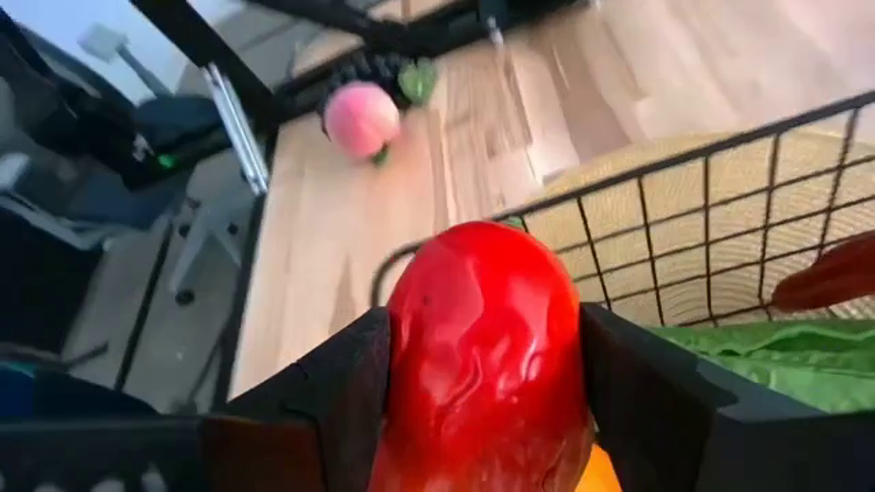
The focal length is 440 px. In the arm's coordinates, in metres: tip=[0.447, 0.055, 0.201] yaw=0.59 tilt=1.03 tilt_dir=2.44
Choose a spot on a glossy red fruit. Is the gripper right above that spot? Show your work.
Glossy red fruit: pixel (488, 349)
Where the gripper would land: (489, 320)
Gap right in the picture ≈ 0.005 m
Gap up in the picture ≈ -0.014 m
Picture right, in the arm's axes = (cos(yaw), sin(yaw)) = (cos(0.59), sin(0.59)) = (0.831, 0.556)
Picture up, in the arm's axes = (-sin(yaw), cos(yaw)) = (-0.556, 0.831)
Move = gap right × picture right + gap up × picture up = 0.005 × (0.831, 0.556) + (-0.014) × (-0.556, 0.831) = (0.012, -0.009) m
Target = tip + move = (0.447, 0.055) + (0.012, -0.009) = (0.459, 0.046) m
Distance to move = √(0.012² + (-0.009)²) = 0.015 m
Lined up (within 0.02 m)? 0.015 < 0.02, so yes
